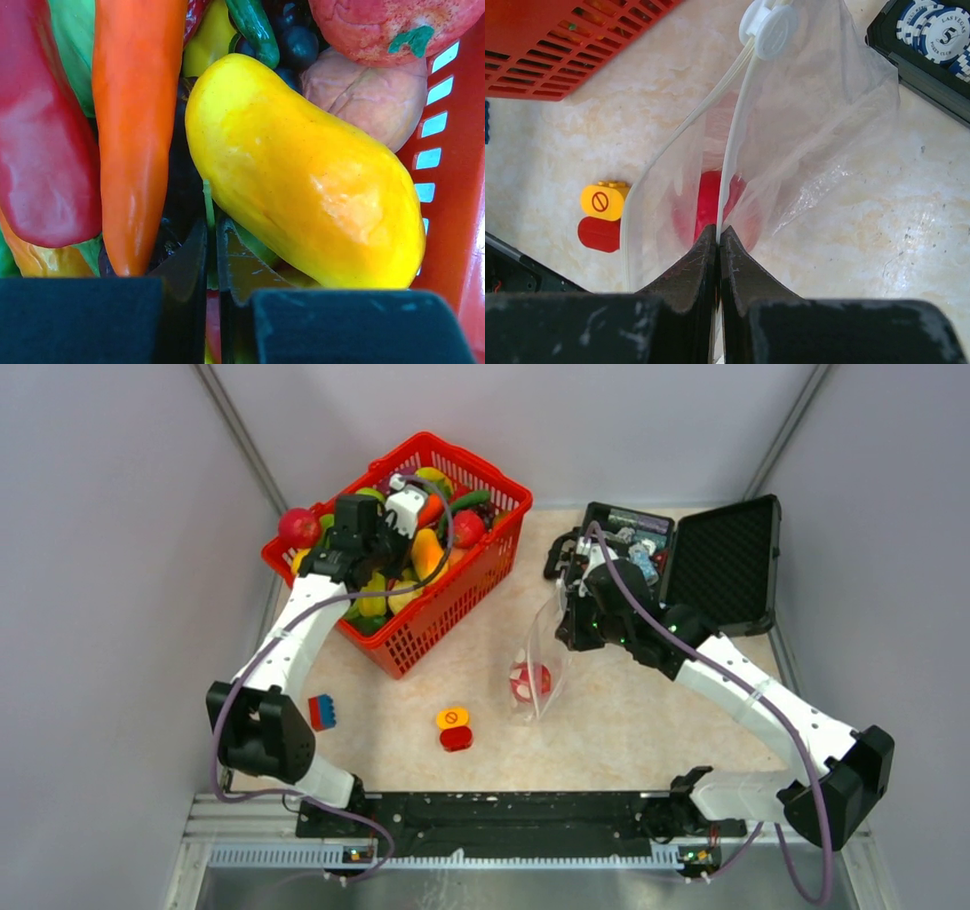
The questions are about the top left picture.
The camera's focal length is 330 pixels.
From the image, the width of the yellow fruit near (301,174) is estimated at 56 millimetres.
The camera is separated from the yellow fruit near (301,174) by 115 millimetres.
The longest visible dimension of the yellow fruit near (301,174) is 108 millimetres.
